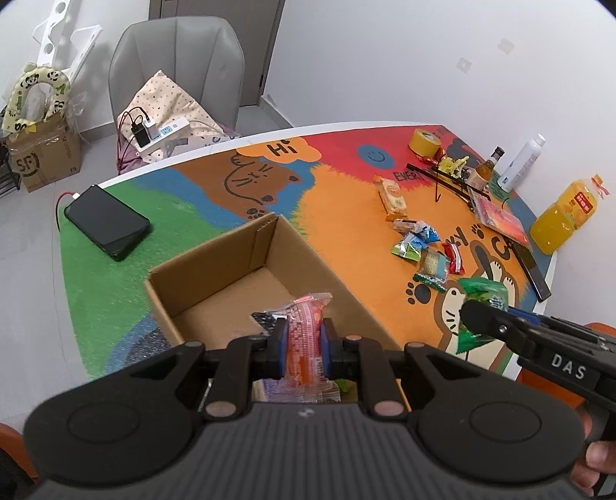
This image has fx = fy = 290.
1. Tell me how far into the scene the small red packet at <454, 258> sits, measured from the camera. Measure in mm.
About 464 millimeters.
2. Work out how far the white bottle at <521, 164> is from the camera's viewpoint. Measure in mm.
About 668 millimeters.
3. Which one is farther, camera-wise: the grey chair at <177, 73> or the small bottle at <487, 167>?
The grey chair.
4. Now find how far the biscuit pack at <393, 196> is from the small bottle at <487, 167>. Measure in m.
About 0.355 meters.
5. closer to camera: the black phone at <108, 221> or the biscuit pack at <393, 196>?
The black phone.
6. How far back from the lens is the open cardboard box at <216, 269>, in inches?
About 11.7 inches.
